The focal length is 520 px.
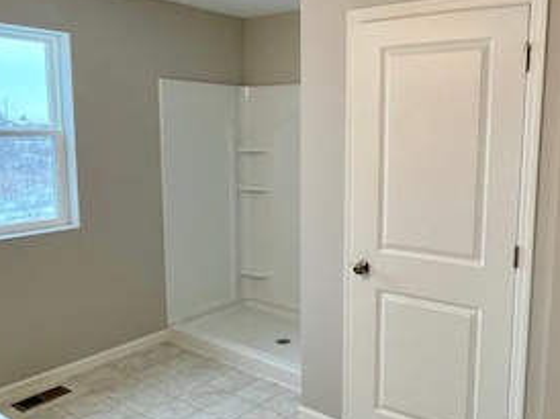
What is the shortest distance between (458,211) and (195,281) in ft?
7.89

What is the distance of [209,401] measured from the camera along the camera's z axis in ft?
9.66

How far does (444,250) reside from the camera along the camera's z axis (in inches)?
80.7

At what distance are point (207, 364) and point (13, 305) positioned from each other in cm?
116

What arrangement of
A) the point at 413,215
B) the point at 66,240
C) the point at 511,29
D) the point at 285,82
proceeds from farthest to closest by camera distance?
the point at 285,82, the point at 66,240, the point at 413,215, the point at 511,29

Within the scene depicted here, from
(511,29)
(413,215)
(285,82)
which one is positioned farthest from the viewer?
(285,82)

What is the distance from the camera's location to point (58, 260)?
3.18m

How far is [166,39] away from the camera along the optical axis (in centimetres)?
353

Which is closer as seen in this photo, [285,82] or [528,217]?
[528,217]

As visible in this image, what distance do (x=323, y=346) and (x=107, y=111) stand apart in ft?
6.33

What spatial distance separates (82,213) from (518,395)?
256 cm

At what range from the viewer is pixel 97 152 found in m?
3.27

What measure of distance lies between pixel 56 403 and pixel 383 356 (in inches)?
72.6

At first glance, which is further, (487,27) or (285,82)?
(285,82)

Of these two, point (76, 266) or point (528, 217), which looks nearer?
point (528, 217)

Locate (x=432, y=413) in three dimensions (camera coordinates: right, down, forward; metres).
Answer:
(0.67, 0.87, 2.17)

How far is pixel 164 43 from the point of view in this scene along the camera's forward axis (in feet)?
11.6

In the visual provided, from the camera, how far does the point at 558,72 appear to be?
1692 mm

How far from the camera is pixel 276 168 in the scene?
3.93 meters

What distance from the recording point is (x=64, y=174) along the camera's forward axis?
3220 millimetres

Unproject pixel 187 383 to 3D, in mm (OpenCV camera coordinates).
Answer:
(-517, 1021, 3169)

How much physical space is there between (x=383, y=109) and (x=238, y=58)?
215 centimetres

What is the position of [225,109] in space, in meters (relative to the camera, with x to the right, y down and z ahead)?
(-0.37, -0.76, 3.96)
